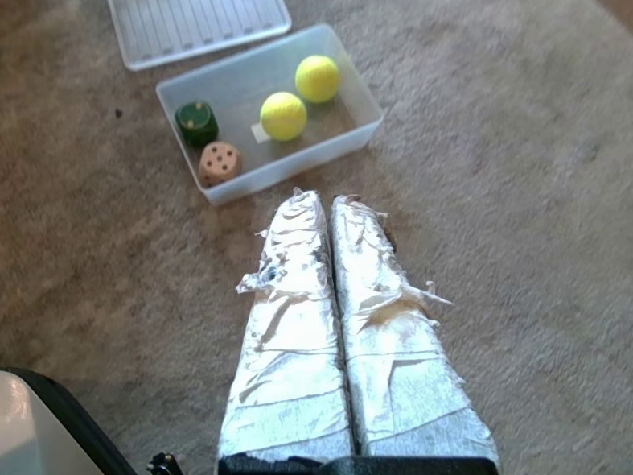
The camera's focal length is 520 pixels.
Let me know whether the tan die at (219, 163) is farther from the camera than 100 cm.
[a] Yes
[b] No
[b]
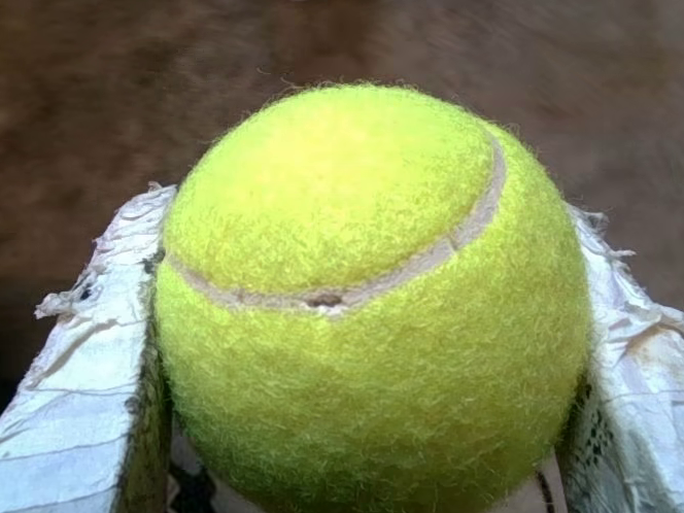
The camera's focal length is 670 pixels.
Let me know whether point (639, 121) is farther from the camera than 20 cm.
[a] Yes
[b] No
[a]
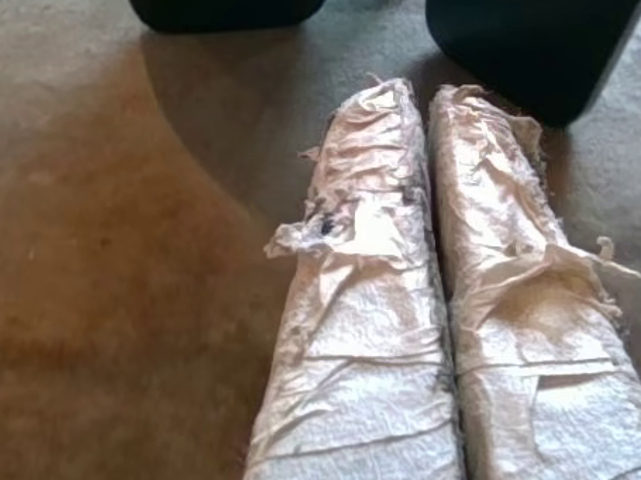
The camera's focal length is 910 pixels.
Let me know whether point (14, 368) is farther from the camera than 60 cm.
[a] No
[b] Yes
[b]
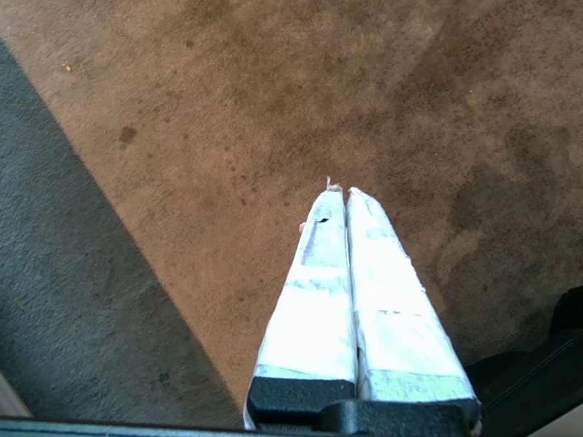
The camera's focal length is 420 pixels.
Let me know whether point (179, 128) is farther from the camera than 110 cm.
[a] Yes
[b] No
[b]
